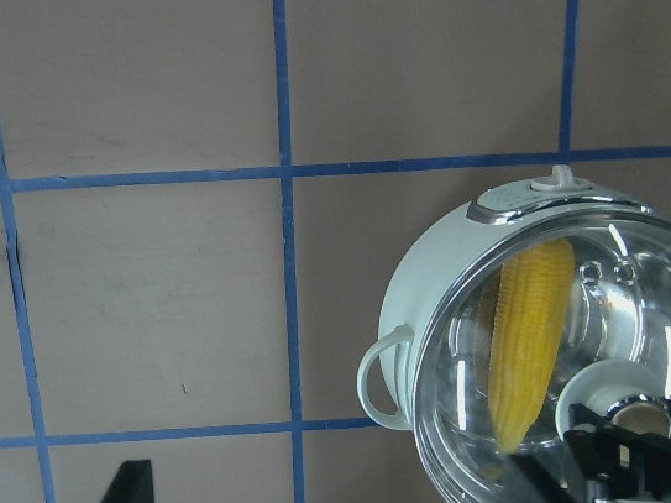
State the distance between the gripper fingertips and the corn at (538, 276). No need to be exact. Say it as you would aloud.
three hundred sixteen millimetres

